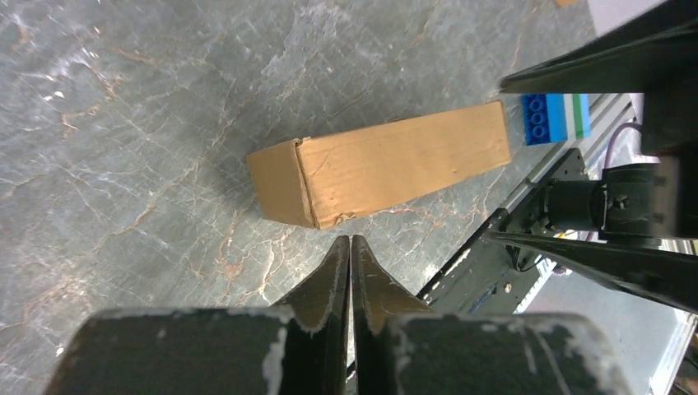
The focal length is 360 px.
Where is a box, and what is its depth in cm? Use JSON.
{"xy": [328, 178], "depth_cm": 19.8}
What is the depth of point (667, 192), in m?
0.18
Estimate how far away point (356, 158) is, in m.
0.21
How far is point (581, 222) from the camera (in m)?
0.41
